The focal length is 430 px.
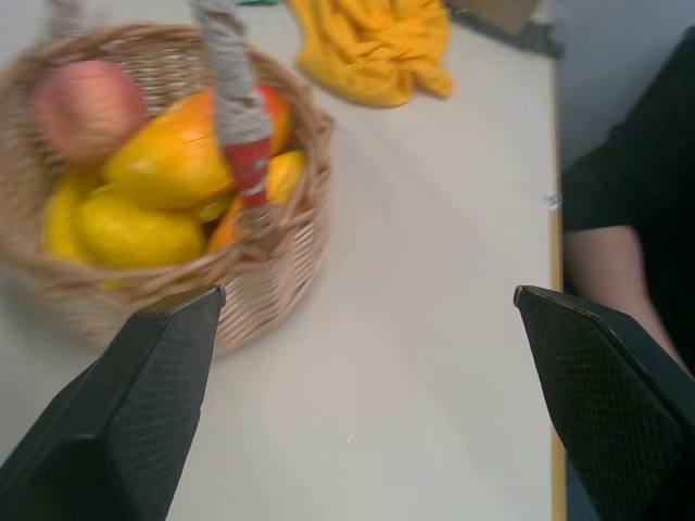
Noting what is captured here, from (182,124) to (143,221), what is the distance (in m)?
0.06

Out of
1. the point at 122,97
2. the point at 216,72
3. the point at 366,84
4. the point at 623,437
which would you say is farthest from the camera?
the point at 366,84

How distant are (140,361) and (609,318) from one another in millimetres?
77

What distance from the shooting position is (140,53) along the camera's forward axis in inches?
11.14

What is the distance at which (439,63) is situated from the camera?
0.47 meters

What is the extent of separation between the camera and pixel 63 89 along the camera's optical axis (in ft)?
0.77

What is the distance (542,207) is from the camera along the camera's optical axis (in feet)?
1.34

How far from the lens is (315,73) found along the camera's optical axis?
1.476 feet

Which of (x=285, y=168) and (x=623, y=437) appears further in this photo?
(x=285, y=168)

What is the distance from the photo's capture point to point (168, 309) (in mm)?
76

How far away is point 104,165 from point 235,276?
0.11 m

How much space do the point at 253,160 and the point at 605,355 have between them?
120 mm

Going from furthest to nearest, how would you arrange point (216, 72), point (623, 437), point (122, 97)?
point (122, 97) > point (216, 72) > point (623, 437)

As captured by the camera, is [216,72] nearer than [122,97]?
Yes

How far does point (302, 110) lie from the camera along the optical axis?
0.880 feet

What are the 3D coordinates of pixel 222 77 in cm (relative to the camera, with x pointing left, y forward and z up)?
(3.7, 13.3, 5.7)

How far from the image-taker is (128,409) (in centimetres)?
5.9

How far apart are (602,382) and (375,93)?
41.0 centimetres

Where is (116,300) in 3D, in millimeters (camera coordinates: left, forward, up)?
(98, 186, -18)

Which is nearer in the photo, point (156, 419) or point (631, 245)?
point (156, 419)

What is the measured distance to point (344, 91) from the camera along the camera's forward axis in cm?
43.8

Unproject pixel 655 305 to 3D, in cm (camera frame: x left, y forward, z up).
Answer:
(-36.0, 48.6, -5.3)

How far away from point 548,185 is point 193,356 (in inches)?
17.04
